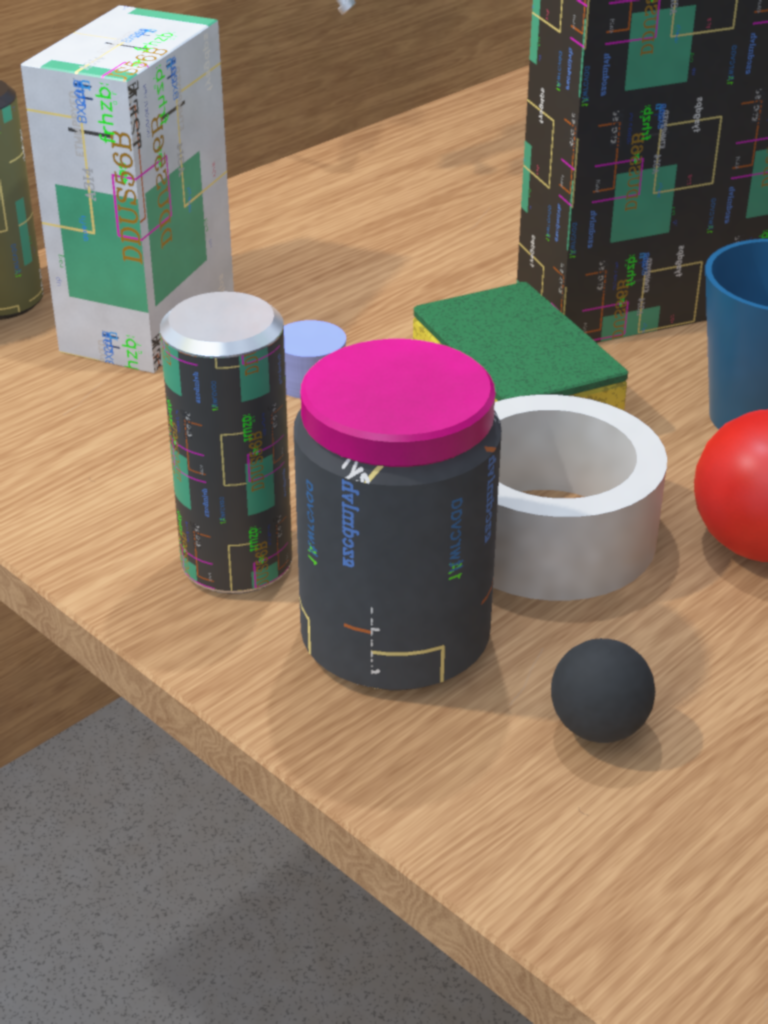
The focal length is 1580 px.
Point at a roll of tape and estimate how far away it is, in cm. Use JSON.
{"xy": [576, 529], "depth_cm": 70.9}
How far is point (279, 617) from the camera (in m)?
0.72
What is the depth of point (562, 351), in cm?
84.2
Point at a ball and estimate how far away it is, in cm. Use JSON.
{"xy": [603, 690], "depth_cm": 63.0}
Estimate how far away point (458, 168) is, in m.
1.13
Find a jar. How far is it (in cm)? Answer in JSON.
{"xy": [396, 512], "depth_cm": 62.0}
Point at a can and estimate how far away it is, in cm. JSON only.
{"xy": [228, 439], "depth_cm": 68.1}
